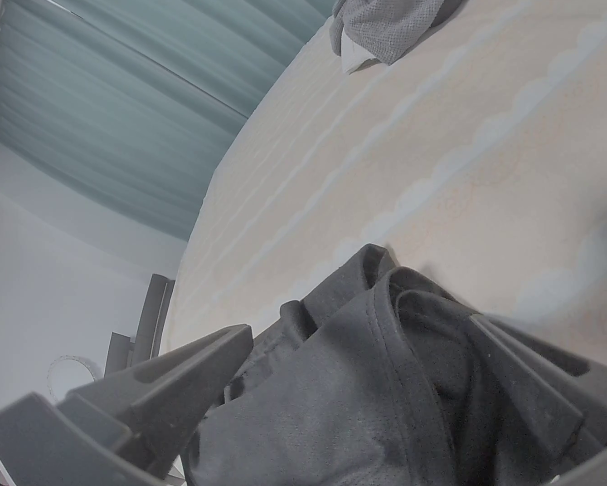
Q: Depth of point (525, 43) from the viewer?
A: 2.6 in.
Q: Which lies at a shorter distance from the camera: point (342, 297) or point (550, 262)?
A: Point (550, 262).
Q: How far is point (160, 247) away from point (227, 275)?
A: 93.4 in.
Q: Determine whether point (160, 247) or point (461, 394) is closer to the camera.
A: Point (461, 394).
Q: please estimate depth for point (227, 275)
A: 13.8 in.
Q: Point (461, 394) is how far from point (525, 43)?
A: 7.3 in.
